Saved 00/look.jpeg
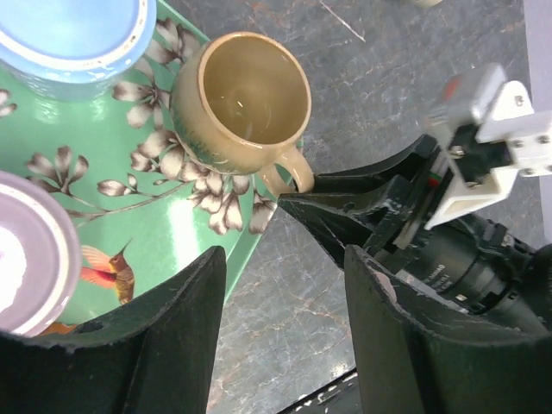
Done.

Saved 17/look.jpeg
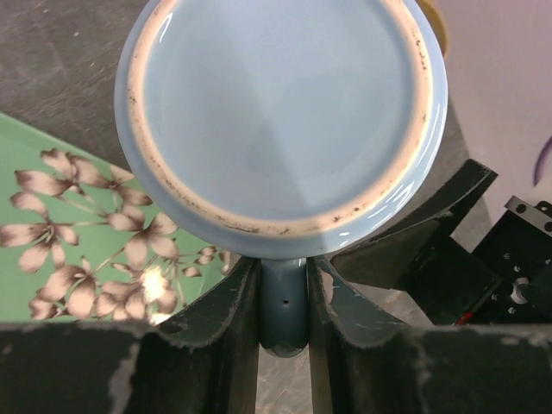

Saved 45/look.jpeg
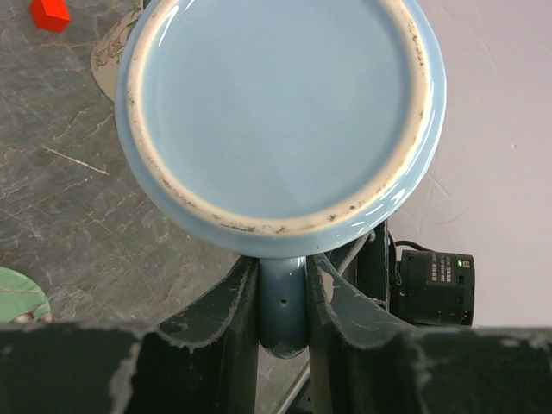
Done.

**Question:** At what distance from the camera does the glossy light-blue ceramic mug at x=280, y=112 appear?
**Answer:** 10.4 cm

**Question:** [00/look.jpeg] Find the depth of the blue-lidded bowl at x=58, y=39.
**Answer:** 20.8 cm

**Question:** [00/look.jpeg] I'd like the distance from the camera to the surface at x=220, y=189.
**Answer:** 34.3 cm

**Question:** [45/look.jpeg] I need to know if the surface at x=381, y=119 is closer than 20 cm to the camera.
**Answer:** yes

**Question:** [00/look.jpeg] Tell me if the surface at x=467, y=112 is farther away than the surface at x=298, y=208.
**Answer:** no

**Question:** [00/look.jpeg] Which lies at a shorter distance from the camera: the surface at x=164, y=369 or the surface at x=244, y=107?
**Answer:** the surface at x=164, y=369

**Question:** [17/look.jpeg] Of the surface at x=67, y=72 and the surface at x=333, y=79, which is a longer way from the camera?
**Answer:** the surface at x=67, y=72

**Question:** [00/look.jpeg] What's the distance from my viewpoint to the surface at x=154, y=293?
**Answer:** 9.7 cm

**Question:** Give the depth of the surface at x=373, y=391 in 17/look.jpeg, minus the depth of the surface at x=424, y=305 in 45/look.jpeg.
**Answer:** -22.3 cm

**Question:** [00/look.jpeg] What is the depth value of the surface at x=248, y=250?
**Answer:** 34.4 cm

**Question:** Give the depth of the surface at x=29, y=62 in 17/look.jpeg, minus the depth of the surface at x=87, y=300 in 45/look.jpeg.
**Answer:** -6.3 cm

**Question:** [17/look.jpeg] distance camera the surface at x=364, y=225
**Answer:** 10.1 cm

